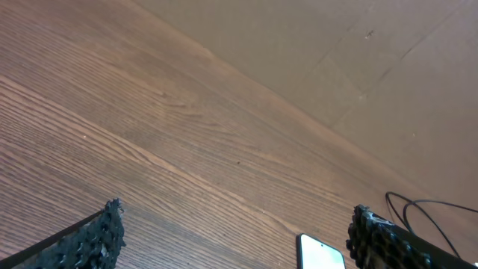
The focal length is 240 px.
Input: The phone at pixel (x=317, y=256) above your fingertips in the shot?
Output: no
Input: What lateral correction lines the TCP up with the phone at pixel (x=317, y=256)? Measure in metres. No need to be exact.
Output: right 0.10 metres
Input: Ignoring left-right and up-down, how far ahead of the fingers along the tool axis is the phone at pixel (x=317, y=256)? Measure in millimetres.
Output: 140 millimetres
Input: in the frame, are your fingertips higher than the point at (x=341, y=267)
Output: yes
